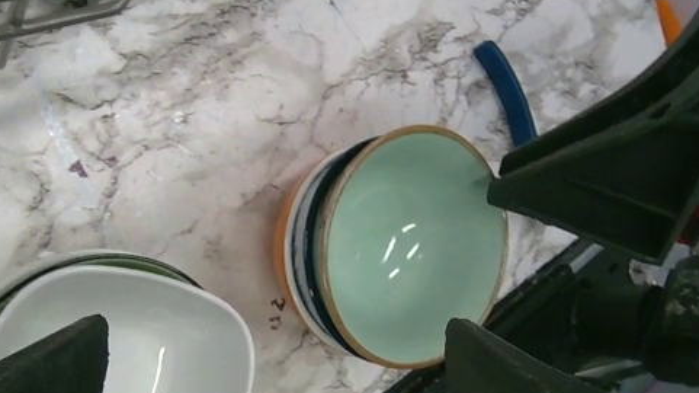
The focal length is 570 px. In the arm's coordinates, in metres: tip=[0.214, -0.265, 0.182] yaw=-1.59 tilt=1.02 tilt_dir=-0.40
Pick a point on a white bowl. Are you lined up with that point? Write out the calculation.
White bowl: pixel (182, 350)
Where the gripper would land if it went straight down: (165, 313)
Gap right in the image ≈ 0.010 m
Gap up in the image ≈ -0.016 m
Image right, in the arm's axes = (cos(yaw), sin(yaw)) = (cos(-1.59), sin(-1.59)) = (-0.019, -1.000)
Image up, in the arm's axes = (-sin(yaw), cos(yaw)) = (1.000, -0.019)
Move = gap right · image right + gap up · image up = 0.010 · (-0.019, -1.000) + (-0.016) · (1.000, -0.019) = (-0.016, -0.010) m
Target = tip + move = (0.214, -0.265) + (-0.016, -0.010) = (0.198, -0.275) m
Length of the move = √((-0.016)² + (-0.010)²) = 0.019 m
Lined up (within 0.02 m)? 0.019 < 0.02, so yes
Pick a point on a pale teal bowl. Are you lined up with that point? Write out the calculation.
Pale teal bowl: pixel (410, 251)
Where the gripper would land if it went straight down: (165, 313)
Gap right in the image ≈ 0.152 m
Gap up in the image ≈ 0.030 m
Image right, in the arm's axes = (cos(yaw), sin(yaw)) = (cos(-1.59), sin(-1.59)) = (-0.019, -1.000)
Image up, in the arm's axes = (-sin(yaw), cos(yaw)) = (1.000, -0.019)
Move = gap right · image right + gap up · image up = 0.152 · (-0.019, -1.000) + 0.030 · (1.000, -0.019) = (0.027, -0.153) m
Target = tip + move = (0.214, -0.265) + (0.027, -0.153) = (0.241, -0.418) m
Length of the move = √(0.027² + (-0.153)²) = 0.155 m
Lined up (within 0.02 m)? 0.155 ≥ 0.02, so no
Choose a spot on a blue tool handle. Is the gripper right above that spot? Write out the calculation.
Blue tool handle: pixel (489, 54)
Where the gripper would land if it went straight down: (165, 313)
Gap right in the image ≈ 0.269 m
Gap up in the image ≈ 0.183 m
Image right, in the arm's axes = (cos(yaw), sin(yaw)) = (cos(-1.59), sin(-1.59)) = (-0.019, -1.000)
Image up, in the arm's axes = (-sin(yaw), cos(yaw)) = (1.000, -0.019)
Move = gap right · image right + gap up · image up = 0.269 · (-0.019, -1.000) + 0.183 · (1.000, -0.019) = (0.178, -0.272) m
Target = tip + move = (0.214, -0.265) + (0.178, -0.272) = (0.392, -0.537) m
Length of the move = √(0.178² + (-0.272)²) = 0.325 m
Lined up (within 0.02 m)? 0.325 ≥ 0.02, so no
